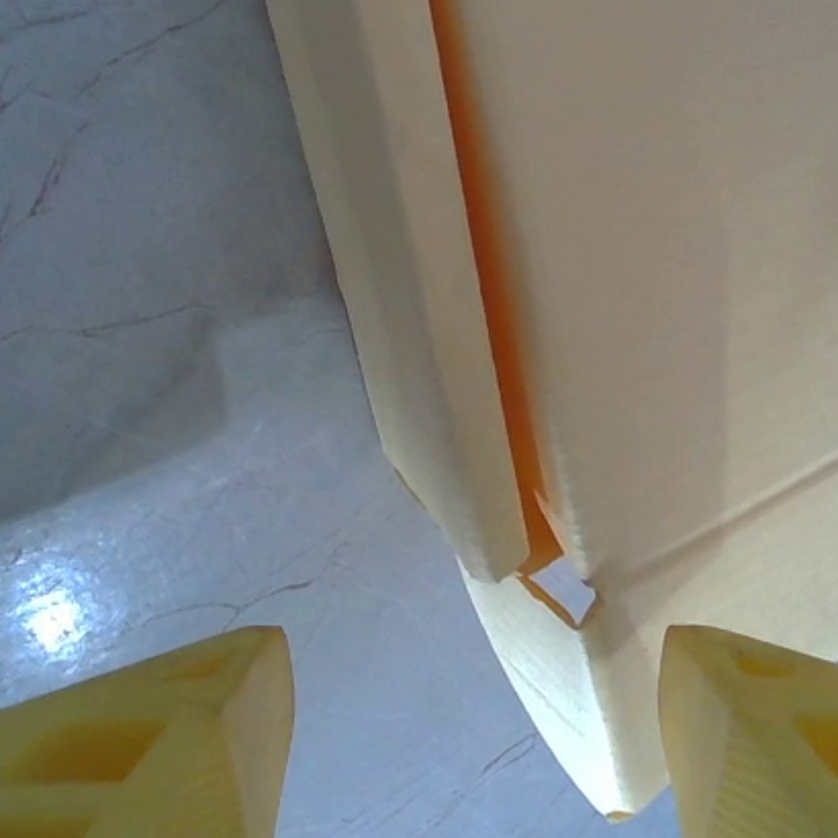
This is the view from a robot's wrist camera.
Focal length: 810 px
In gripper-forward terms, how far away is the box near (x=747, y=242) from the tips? 0.021 m
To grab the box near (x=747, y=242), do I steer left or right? right
